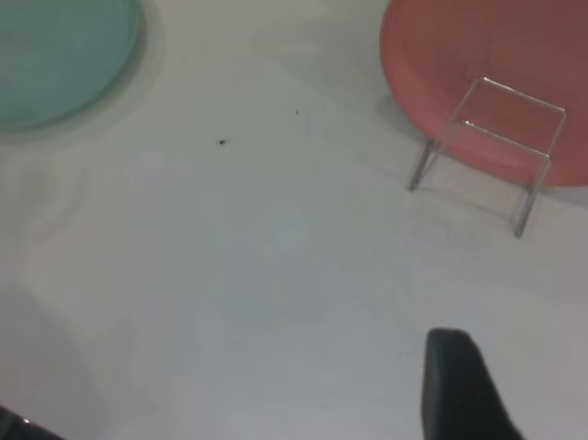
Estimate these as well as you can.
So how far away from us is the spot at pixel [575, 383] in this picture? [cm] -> 42.7 cm
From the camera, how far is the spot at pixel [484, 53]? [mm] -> 435 mm
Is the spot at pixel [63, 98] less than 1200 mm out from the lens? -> yes
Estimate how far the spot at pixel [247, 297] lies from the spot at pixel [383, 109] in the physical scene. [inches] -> 7.6 in
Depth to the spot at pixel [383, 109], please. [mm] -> 516 mm
